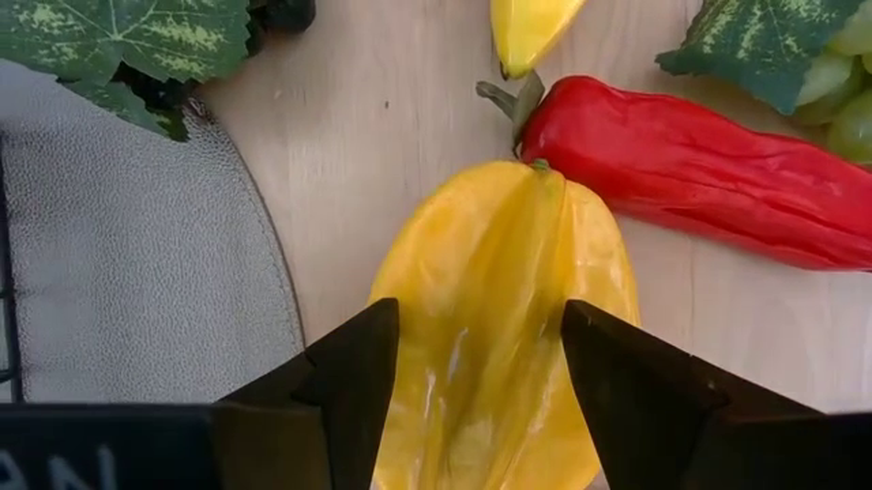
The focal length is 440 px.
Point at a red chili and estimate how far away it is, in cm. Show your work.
Location: (681, 162)
Edges: (660, 224), (696, 103)
Size in the image = sqrt((696 - 660)^2 + (224 - 103)^2) = 126 px
Actual size ≈ 3.6 cm
Depth = focal length * actual size / size in the image = 440 * 3.6 / 126 = 12.6 cm
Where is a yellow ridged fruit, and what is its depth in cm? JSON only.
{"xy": [497, 272], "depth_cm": 10.8}
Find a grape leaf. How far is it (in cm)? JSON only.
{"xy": [123, 40], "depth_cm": 11.0}
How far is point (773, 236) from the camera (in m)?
0.129
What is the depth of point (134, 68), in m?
0.119
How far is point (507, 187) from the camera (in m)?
0.111
